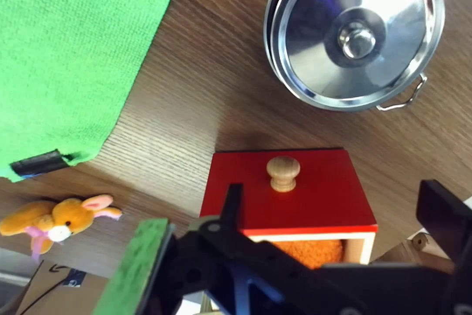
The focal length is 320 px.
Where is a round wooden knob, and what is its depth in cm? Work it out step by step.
Pixel: (283, 166)
Opposite edges: (283, 156), (283, 191)
Apparent span = 191 − 156 = 35 px
Actual span ≈ 2.6 cm
Depth = focal length × actual span ÷ apparent span = 320 × 2.6 ÷ 35 = 23.8 cm
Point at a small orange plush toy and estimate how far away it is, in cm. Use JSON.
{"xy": [50, 220], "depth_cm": 28.1}
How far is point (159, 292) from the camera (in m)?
0.08
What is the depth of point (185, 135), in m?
0.27
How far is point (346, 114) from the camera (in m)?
0.26
